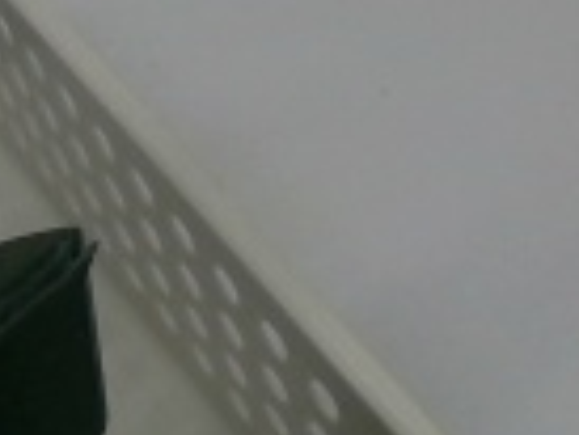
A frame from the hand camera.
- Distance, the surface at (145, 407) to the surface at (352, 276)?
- 6.6 cm.
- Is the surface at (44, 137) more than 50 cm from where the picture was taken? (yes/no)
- No.
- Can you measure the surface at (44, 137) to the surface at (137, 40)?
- 9.2 cm.
